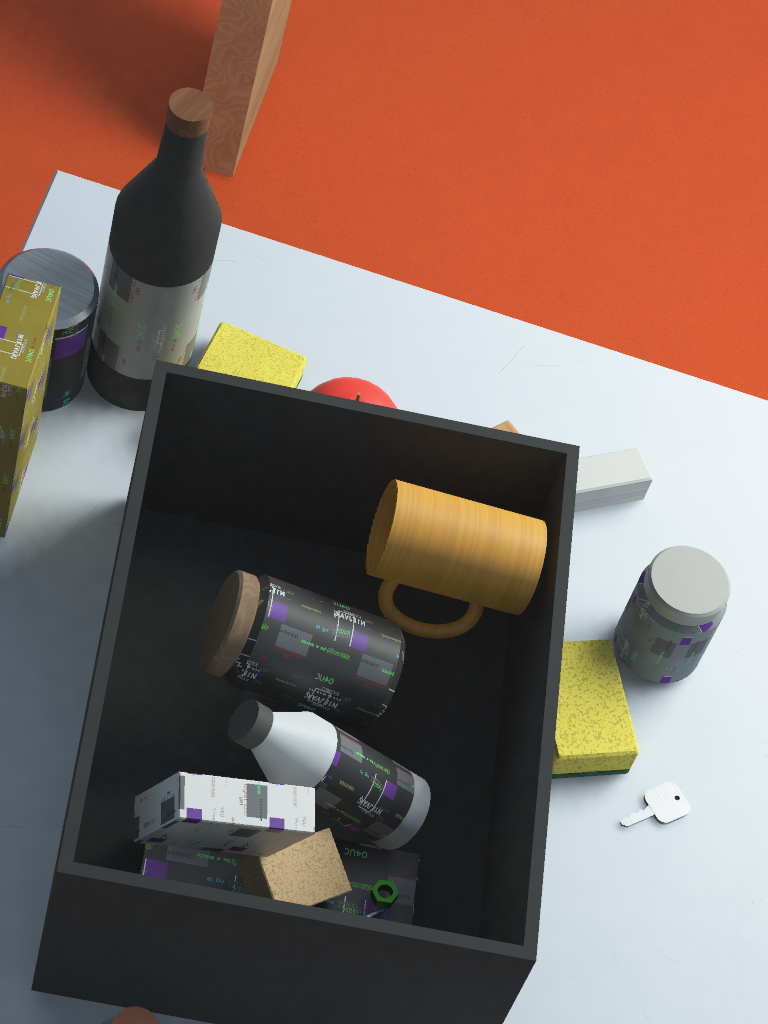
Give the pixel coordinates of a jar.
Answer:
(672, 614)

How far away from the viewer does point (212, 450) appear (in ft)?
6.83

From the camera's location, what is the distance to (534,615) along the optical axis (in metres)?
2.04

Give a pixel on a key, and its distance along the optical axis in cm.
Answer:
(660, 806), 209.2 cm

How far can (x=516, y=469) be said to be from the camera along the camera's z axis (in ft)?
6.77

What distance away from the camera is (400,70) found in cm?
375.7

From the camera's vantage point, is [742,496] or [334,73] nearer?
[742,496]

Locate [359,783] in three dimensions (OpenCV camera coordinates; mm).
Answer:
(-16, 179, 1935)

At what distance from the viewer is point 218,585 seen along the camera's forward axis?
212.6 cm

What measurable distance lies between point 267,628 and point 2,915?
0.26 m

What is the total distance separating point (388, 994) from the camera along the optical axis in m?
1.88

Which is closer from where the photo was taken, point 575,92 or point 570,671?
point 570,671

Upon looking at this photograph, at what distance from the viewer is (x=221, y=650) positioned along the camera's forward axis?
1.95 meters

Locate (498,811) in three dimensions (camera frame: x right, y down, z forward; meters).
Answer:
(0.079, 0.206, 2.028)

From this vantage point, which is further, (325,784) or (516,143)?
(516,143)

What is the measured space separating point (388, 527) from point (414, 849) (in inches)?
8.81

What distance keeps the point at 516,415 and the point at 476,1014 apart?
1.819 feet

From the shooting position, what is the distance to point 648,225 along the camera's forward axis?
3689mm

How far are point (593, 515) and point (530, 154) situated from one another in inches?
61.28
